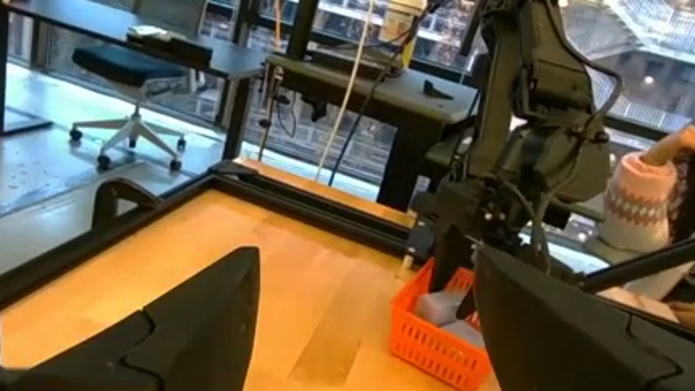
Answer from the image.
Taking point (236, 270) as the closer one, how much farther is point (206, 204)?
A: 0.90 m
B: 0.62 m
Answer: B
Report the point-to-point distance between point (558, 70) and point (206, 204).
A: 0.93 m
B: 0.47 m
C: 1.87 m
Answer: B
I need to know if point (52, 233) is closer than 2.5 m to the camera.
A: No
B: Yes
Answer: B
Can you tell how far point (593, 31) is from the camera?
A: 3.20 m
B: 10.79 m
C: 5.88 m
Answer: A
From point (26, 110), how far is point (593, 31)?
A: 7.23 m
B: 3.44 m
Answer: B
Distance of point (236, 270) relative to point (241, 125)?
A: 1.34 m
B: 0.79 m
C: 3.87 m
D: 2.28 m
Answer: D
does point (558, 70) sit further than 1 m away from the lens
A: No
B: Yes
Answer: A
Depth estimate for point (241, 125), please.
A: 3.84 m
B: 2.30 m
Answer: B
